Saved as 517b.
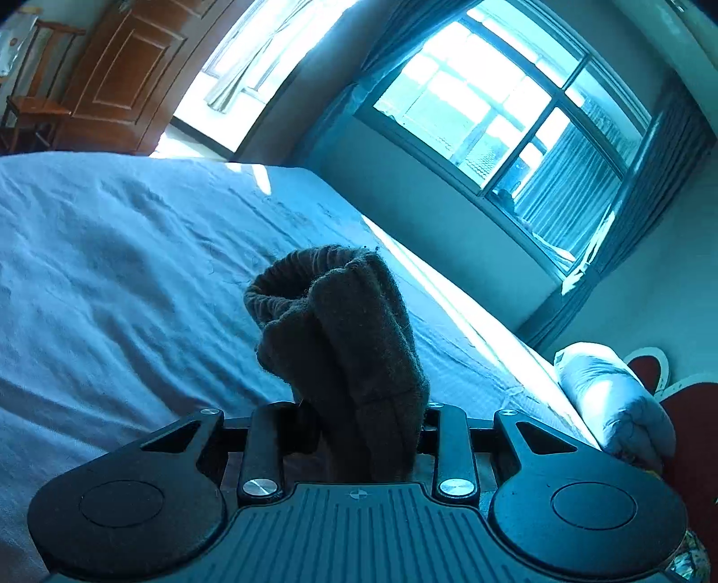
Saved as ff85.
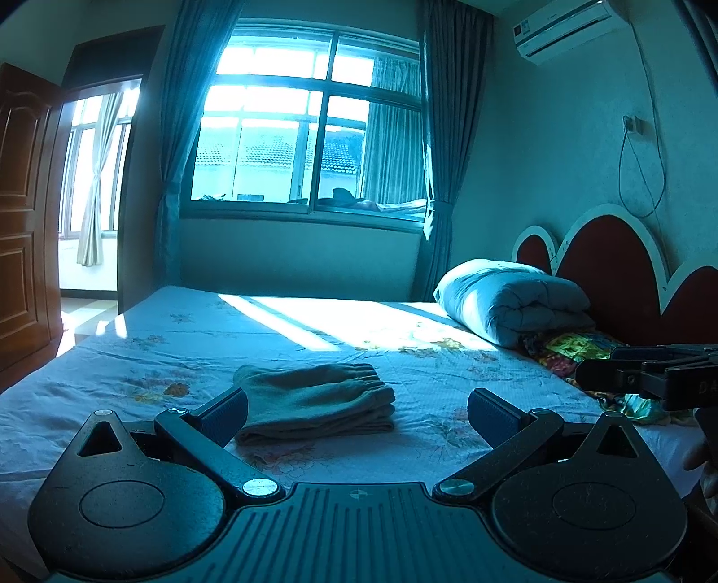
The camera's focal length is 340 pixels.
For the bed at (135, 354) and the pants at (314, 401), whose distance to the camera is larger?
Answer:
the bed
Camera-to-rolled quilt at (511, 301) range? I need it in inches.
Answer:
44.1 in
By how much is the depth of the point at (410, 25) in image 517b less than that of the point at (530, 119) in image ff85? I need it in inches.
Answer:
14.8 in
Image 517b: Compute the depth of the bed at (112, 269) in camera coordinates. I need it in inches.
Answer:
7.8 in
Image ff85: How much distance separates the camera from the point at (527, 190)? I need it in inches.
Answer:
68.2 in
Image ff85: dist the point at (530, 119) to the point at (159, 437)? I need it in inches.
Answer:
88.0 in
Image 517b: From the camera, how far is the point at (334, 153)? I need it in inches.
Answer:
63.8 in
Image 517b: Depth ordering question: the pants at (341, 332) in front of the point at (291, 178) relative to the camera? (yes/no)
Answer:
yes
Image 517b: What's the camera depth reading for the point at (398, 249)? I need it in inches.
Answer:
47.1 in
